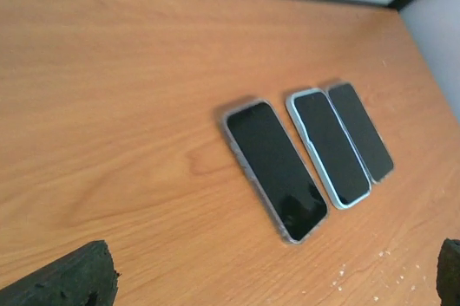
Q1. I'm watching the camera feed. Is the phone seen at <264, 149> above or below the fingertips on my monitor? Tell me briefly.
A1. The phone seen at <264, 149> appears above the fingertips in the photo.

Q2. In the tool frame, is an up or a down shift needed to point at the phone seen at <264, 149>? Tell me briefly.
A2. Move down.

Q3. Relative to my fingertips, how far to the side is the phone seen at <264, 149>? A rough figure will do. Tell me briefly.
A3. Approximately 1 centimetre to the left.

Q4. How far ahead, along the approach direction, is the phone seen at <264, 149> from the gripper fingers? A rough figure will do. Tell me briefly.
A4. It's 24 centimetres.

